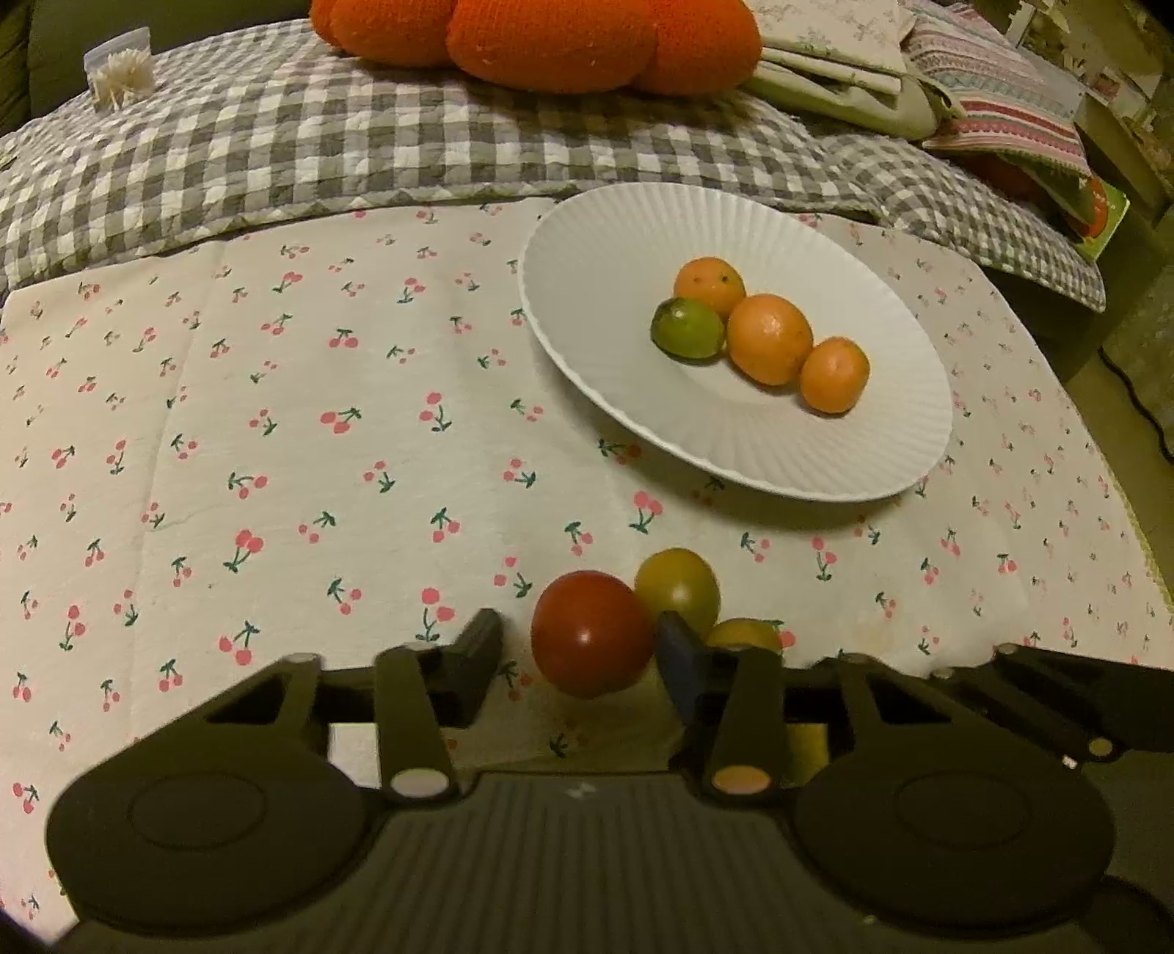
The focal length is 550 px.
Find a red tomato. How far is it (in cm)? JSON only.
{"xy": [593, 627], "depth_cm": 14.9}
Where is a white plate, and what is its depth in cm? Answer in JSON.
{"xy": [605, 256], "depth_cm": 24.6}
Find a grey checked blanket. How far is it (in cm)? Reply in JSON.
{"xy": [258, 127], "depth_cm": 23.8}
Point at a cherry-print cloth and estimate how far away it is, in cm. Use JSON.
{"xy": [315, 435], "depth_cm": 20.1}
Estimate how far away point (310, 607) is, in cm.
16.6
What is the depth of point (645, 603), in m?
0.166
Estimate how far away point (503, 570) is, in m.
0.183
